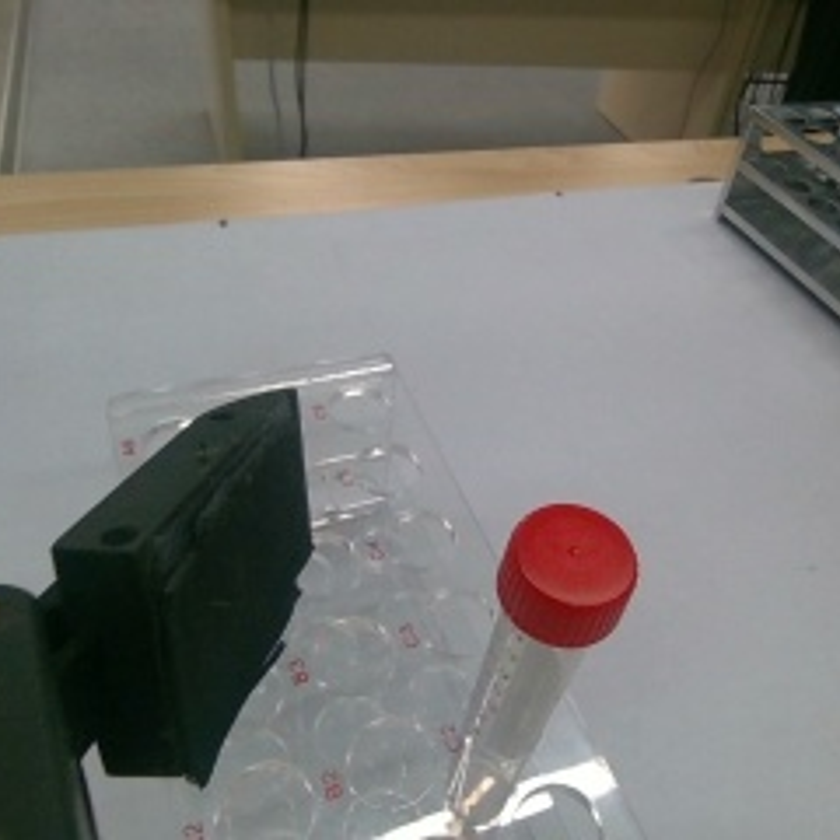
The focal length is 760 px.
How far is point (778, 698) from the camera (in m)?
0.248
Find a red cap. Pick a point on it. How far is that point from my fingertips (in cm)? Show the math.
Where the fingertips would meet: pixel (592, 433), depth ≈ 11.2 cm
Red cap: pixel (568, 568), depth ≈ 11.6 cm
Forward = object depth - fingertip depth = 11.6 - 11.2 = 0.4 cm
Right of the fingertips ≈ -0.3 cm
Down from the fingertips ≈ 2.1 cm
Straight-line distance = √(forward² + right² + down²) = √(0.4² + (-0.3)² + 2.1²) = 2.2 cm
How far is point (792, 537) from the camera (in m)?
0.300
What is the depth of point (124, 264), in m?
0.354
